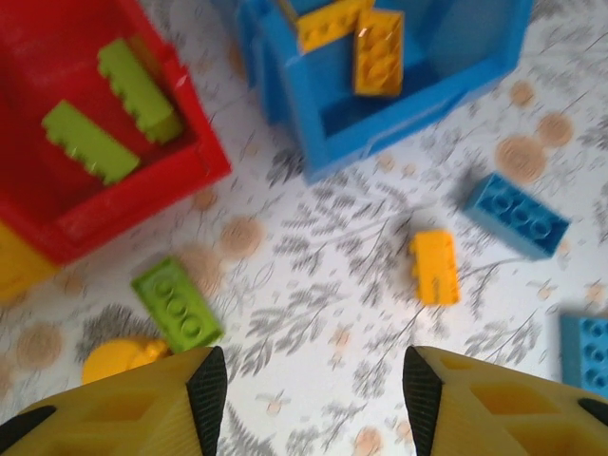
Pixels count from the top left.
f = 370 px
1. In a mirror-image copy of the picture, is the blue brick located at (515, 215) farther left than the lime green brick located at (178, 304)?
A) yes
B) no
A)
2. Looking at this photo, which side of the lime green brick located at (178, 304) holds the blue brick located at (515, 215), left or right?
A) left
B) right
B)
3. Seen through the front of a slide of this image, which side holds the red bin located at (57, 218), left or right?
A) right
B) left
B)
